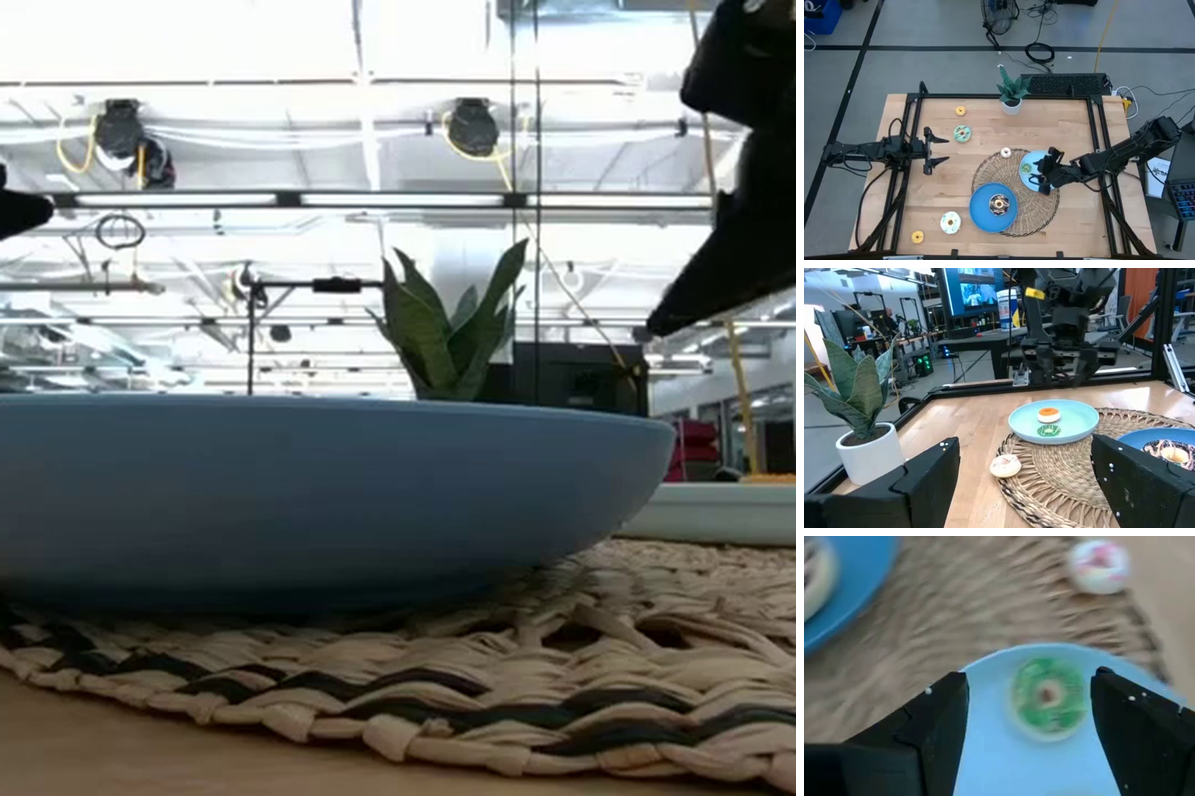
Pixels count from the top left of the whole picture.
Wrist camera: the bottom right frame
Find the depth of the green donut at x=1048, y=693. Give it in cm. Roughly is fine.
Approximately 19 cm.

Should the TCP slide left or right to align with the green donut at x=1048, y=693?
Right.

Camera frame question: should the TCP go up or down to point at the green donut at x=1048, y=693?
Down.

